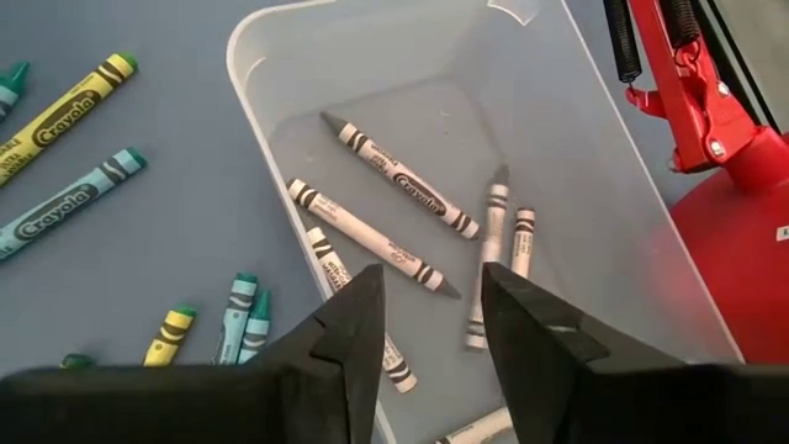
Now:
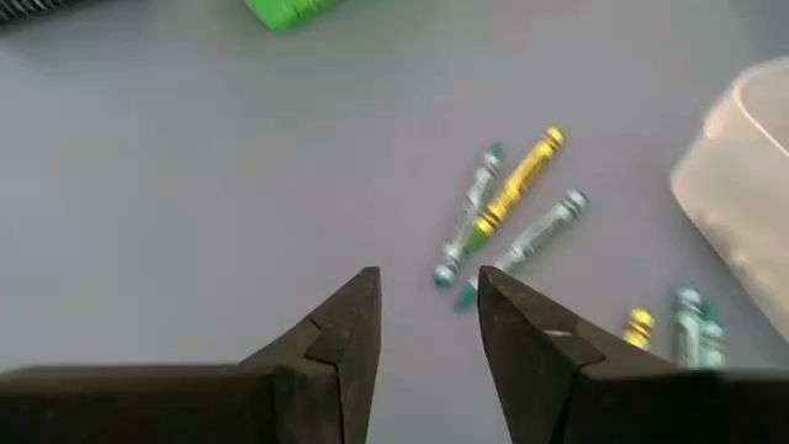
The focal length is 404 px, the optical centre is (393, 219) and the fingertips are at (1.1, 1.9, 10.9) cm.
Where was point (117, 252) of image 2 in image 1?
out of view
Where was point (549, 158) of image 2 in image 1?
[102, 96]
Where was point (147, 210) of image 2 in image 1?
out of view
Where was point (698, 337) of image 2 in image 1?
[237, 336]
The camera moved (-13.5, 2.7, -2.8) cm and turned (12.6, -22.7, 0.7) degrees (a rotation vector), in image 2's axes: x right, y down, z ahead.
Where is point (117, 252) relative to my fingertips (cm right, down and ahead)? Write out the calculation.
In image 1: out of view, so can't triangulate
Depth ~ 23.3 cm
Right of the camera ~ -16.1 cm
Down from the camera ~ 1.9 cm
From the fingertips = (right, down, depth) - fingertips = (-16.1, 1.9, 23.3) - (1.1, 1.9, 10.9) = (-17.2, 0.0, 12.4) cm
If I closed now, would that point be between the fingertips? no
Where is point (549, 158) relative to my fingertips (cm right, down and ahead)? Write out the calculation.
In image 1: (102, 96)
Lens distortion: small
With the camera's turn undone = (102, 96) rotated by (-12.6, 22.7, -0.7) degrees = (305, 203)
Parallax in x = 305 - 549 = -244 px
Pixels from centre = 305 - 393 = -88 px
Depth = (focal length * move right - pixels from centre * move ahead) / parallax = (404 * (-13.5) - (-88) * (-2.8)) / (-244) = (-5454 - 246.4) / (-244) = -5700.4 / (-244) = 23.4 cm
Right of the camera = (x - centre x) * depth / focal length = (549 - 393) * 23.4 / 404 = 9.0 cm
Down from the camera = (y - centre y) * depth / focal length = (158 - 219) * 23.4 / 404 = -3.5 cm
From the fingertips = (right, down, depth) - fingertips = (9.0, -3.5, 23.4) - (1.1, 1.9, 10.9) = (7.9, -5.4, 12.5) cm
If I closed now, would that point be between the fingertips? no
